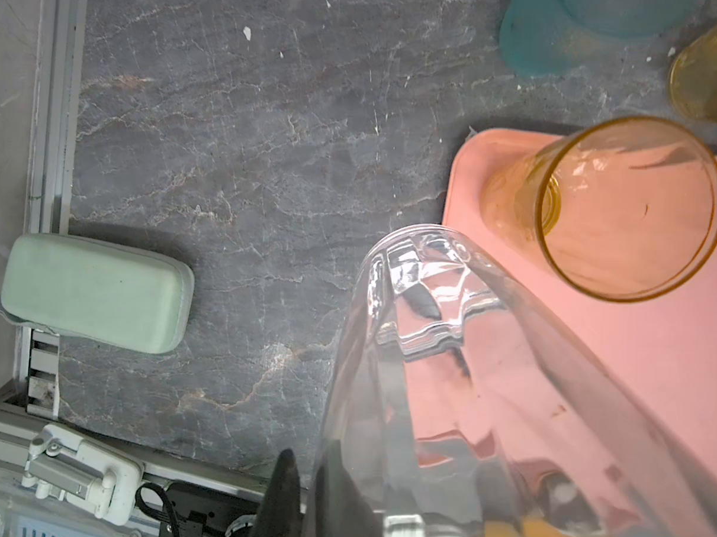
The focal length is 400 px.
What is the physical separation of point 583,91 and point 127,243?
0.408 m

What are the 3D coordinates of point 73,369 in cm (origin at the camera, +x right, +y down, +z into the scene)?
(-28.5, 9.5, 37.1)

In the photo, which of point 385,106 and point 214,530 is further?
point 214,530

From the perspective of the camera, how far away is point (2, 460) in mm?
388

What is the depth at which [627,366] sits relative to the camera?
1.186 ft

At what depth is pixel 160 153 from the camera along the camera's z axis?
1.101 feet

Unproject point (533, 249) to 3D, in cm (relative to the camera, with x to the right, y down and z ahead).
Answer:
(9.0, -1.0, 22.0)

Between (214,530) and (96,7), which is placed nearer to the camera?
(96,7)

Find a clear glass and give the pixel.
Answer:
(455, 401)

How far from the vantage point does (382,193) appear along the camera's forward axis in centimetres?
34.1

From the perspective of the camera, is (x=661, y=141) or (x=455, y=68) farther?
(x=455, y=68)

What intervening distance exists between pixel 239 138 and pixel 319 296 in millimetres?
148

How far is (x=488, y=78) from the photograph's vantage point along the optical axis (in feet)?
1.069

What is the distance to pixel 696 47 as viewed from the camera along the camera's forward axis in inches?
11.74

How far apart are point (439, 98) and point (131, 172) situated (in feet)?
0.909

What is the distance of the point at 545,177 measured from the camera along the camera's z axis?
199mm

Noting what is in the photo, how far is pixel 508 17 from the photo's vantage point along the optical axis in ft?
0.950

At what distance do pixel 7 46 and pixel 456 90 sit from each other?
417mm
